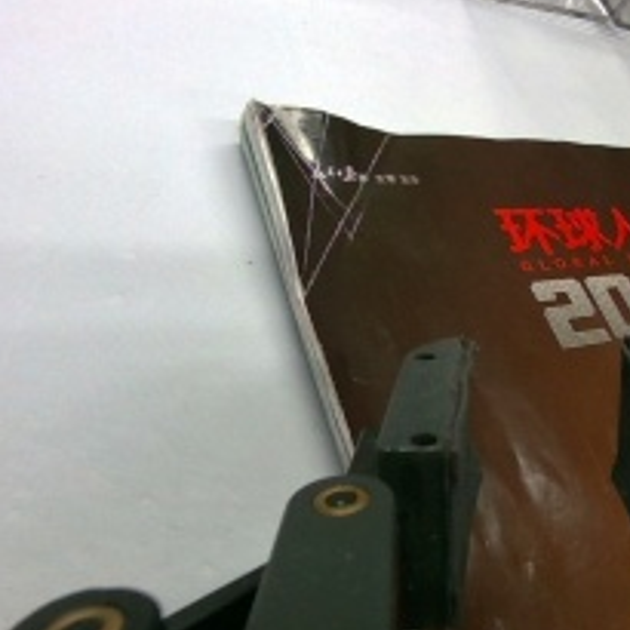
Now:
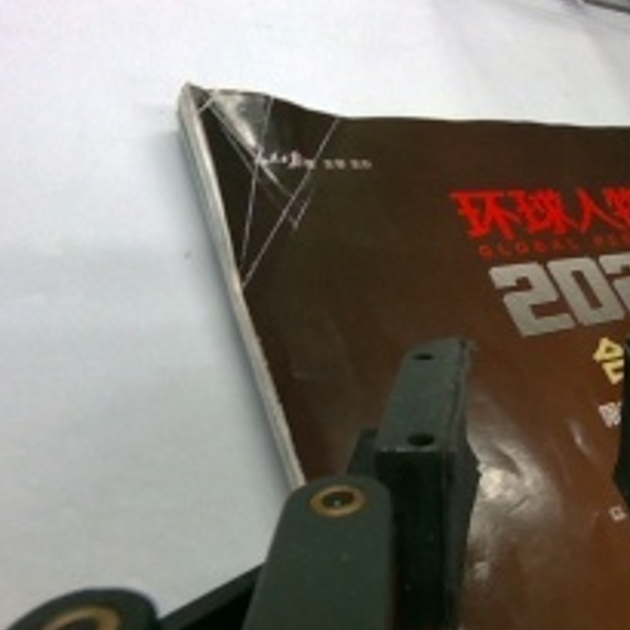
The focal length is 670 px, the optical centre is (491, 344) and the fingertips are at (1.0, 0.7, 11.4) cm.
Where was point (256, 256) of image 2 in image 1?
[316, 266]
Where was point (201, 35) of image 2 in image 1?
[259, 52]
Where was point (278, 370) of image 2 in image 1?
[339, 375]
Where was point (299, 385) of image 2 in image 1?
[358, 390]
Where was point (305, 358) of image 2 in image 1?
[363, 364]
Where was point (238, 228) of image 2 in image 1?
[300, 239]
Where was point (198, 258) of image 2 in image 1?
[261, 265]
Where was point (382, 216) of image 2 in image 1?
[431, 230]
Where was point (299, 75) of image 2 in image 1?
[351, 92]
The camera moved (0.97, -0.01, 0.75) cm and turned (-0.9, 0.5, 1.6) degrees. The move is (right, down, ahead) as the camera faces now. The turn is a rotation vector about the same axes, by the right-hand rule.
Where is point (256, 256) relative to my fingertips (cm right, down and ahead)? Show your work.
Match in image 1: (316, 266)
Lens distortion: small
Without the rotation = (316, 266) rotated by (0.9, -0.5, -1.6) degrees = (307, 260)
Parallax in x = 307 − 256 = 51 px
Pixels from centre = 307 − 491 = -184 px
Depth = (focal length × move right − pixels from centre × move ahead) / parallax = (670 × 0.97 − (-184) × 0.75) / 51 = (649.9 − (-138)) / 51 = 787.9 / 51 = 15.4 cm
Right of the camera = (x − centre x) × depth / focal length = (256 − 491) × 15.4 / 670 = -5.4 cm
Down from the camera = (y − centre y) × depth / focal length = (256 − 344) × 15.4 / 670 = -2.0 cm
Offset = (right, down, depth) − fingertips = (-5.4, -2.0, 15.4) − (1.0, 0.7, 11.4) = (-6.4, -2.7, 4.0) cm
Would closing now pinch that exact spot? no
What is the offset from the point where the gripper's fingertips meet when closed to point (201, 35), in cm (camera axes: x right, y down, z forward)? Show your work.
Match in image 1: (259, 52)
Lens distortion: small
Without the rotation = (259, 52) rotated by (0.9, -0.5, -1.6) degrees = (242, 45)
Parallax in x = 242 − 201 = 41 px
Pixels from centre = 242 − 491 = -249 px
Depth = (focal length × move right − pixels from centre × move ahead) / parallax = (670 × 0.97 − (-249) × 0.75) / 41 = (649.9 − (-186.75)) / 41 = 836.65 / 41 = 20.4 cm
Right of the camera = (x − centre x) × depth / focal length = (201 − 491) × 20.4 / 670 = -8.8 cm
Down from the camera = (y − centre y) × depth / focal length = (35 − 344) × 20.4 / 670 = -9.4 cm
Offset = (right, down, depth) − fingertips = (-8.8, -9.4, 20.4) − (1.0, 0.7, 11.4) = (-9.8, -10.1, 9.0) cm
Would closing now pinch that exact spot? no
